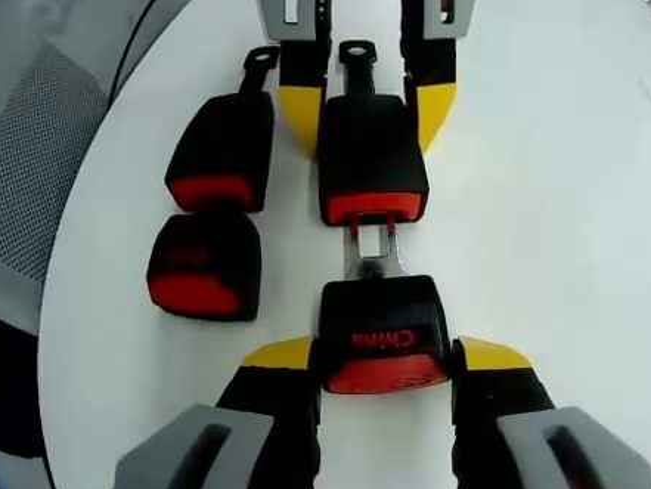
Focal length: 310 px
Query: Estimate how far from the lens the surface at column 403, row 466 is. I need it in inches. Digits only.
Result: 4
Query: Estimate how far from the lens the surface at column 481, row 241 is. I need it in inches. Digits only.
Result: 6
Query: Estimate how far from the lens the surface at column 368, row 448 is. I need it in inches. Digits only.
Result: 5
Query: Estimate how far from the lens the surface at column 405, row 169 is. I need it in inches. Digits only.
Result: 5
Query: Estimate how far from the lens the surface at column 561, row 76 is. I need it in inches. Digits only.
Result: 8
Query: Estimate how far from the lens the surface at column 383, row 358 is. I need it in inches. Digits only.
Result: 4
